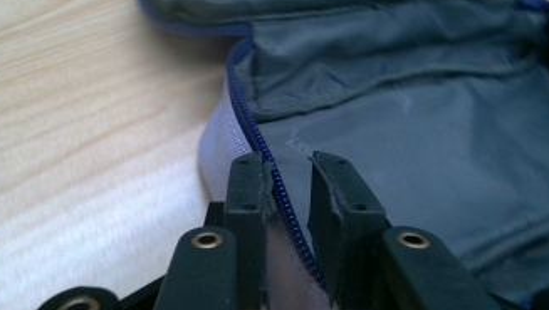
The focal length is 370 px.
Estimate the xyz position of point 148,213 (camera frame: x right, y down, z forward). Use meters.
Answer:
(-0.047, 0.022, 0.134)

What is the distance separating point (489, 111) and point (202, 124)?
0.147 metres

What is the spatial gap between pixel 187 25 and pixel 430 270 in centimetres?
14.5

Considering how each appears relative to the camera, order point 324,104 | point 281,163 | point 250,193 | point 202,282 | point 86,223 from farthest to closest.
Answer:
1. point 324,104
2. point 281,163
3. point 86,223
4. point 250,193
5. point 202,282

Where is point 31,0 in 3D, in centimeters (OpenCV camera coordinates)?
(-12.7, -8.1, 18.3)

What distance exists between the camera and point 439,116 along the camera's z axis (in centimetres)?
18.6

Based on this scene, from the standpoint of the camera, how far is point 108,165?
0.464ft

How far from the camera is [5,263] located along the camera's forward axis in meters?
0.114

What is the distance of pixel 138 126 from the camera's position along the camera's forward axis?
0.505 ft

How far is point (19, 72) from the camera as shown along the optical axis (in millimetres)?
157

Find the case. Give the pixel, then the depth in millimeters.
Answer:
[433, 129], 181 millimeters

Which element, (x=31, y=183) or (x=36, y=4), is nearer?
(x=31, y=183)

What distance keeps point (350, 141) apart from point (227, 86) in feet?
0.202

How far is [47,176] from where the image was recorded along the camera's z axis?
0.134 metres

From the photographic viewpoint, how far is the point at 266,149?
4.41 inches

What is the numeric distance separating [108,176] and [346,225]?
0.335ft

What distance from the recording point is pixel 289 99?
0.569ft

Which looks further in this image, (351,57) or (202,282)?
(351,57)
